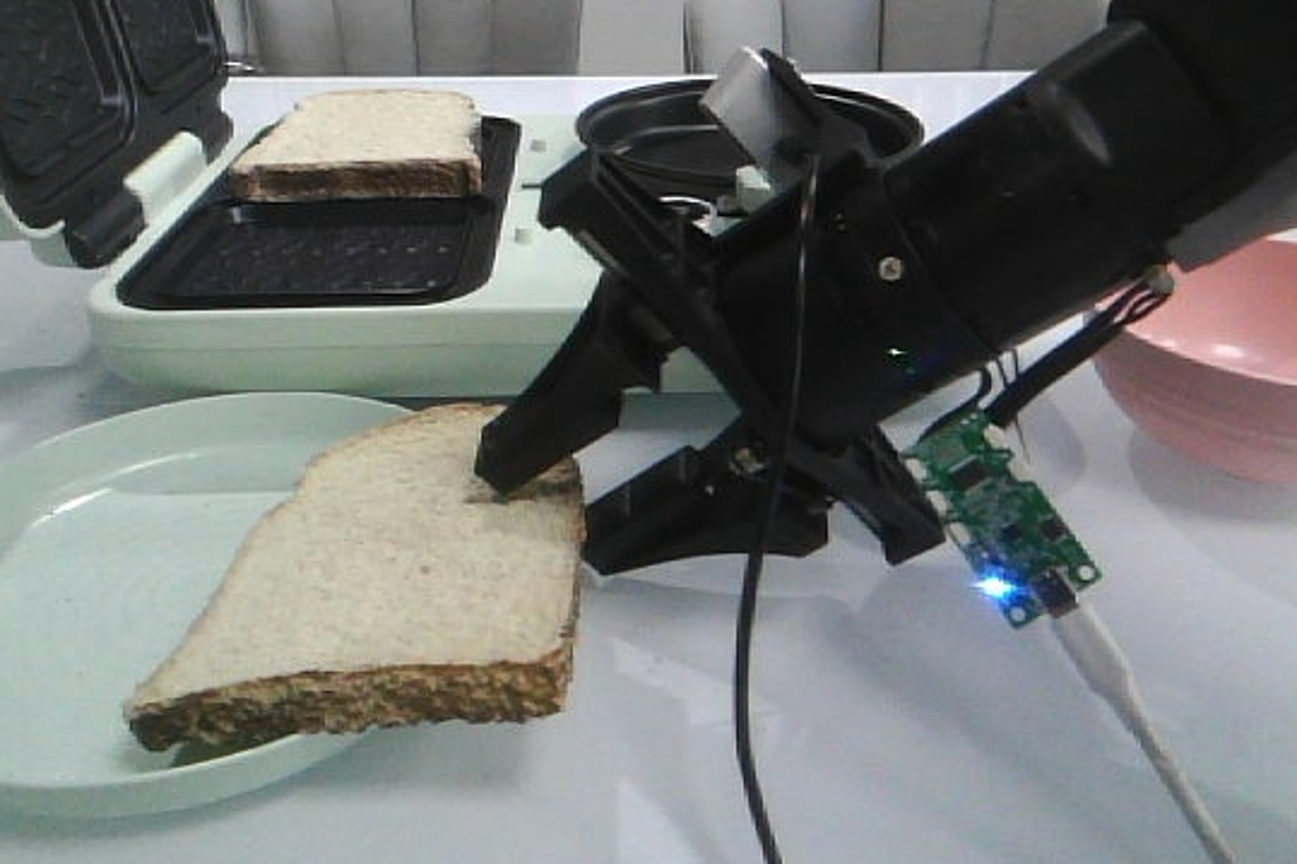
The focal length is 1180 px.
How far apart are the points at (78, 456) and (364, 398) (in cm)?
9.9
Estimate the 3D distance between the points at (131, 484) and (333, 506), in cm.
9.7
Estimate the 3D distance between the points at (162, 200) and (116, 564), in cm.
19.5
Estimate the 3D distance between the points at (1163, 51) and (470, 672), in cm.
21.4
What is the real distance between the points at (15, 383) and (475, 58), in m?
1.38
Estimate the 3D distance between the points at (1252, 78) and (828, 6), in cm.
118.9
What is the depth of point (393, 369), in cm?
42.9
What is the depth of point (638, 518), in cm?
35.5
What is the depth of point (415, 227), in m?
0.52
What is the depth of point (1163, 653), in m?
0.34
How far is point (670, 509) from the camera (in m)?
0.35
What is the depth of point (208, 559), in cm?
37.5
